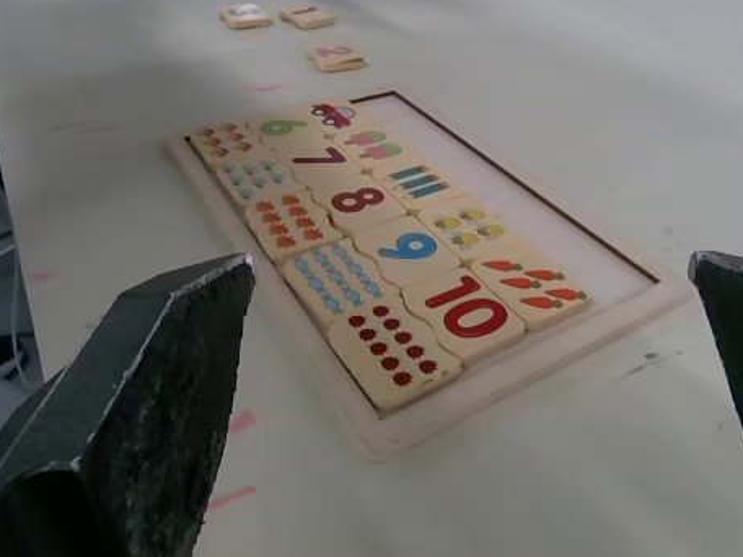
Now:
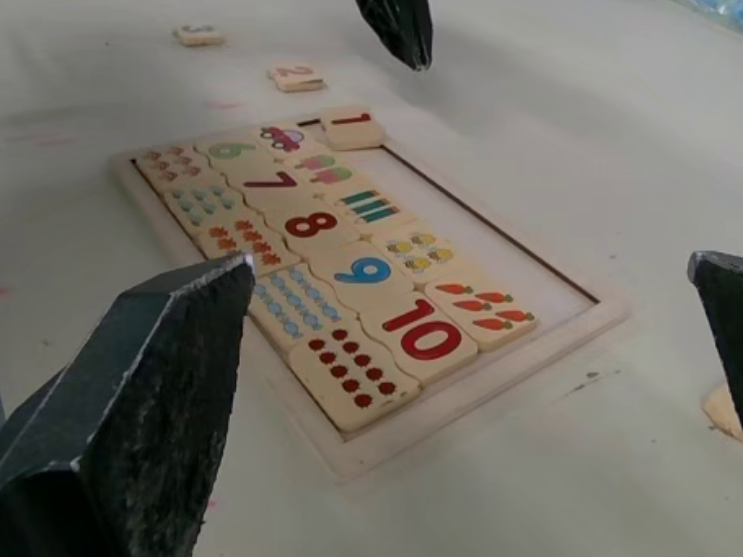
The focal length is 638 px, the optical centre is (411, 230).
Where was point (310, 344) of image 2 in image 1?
[350, 320]
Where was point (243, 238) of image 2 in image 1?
[288, 213]
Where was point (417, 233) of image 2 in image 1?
[466, 209]
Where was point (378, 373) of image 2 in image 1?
[419, 351]
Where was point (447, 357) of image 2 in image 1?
[491, 335]
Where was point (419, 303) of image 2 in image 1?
[464, 280]
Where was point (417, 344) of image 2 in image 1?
[461, 321]
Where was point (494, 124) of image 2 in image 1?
[541, 97]
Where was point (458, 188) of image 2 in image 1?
[504, 163]
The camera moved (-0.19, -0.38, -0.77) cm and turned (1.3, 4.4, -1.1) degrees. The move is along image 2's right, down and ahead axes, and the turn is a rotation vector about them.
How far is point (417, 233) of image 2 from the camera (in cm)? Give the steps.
Same point in image 1: (466, 209)
Lens distortion: small
With the camera's turn undone = (466, 209) rotated by (-1.3, -4.4, 1.1) degrees = (417, 224)
Parallax in y = 224 - 233 = -9 px, too small to triangulate
Depth ~ 27.1 cm
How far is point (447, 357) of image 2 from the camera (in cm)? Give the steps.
Same point in image 1: (491, 335)
Lens distortion: small
With the camera's turn undone = (491, 335) rotated by (-1.3, -4.4, 1.1) degrees = (440, 350)
Parallax in x = 440 - 447 = -7 px, too small to triangulate
Depth ~ 21.4 cm
